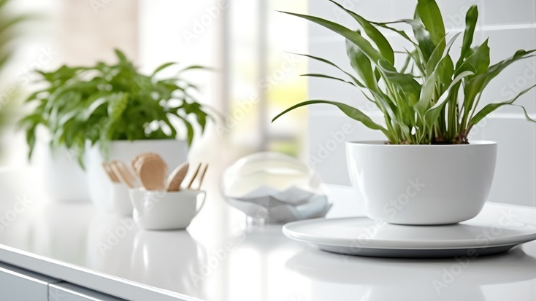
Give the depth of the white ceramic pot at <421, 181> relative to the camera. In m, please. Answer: 1.261 m
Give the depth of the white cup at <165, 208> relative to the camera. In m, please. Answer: 1.477 m
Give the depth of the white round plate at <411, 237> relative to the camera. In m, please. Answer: 1.257 m
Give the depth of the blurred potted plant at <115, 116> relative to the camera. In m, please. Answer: 1.639 m
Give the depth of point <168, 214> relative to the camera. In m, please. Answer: 1.480 m
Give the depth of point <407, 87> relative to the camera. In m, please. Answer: 1.254 m
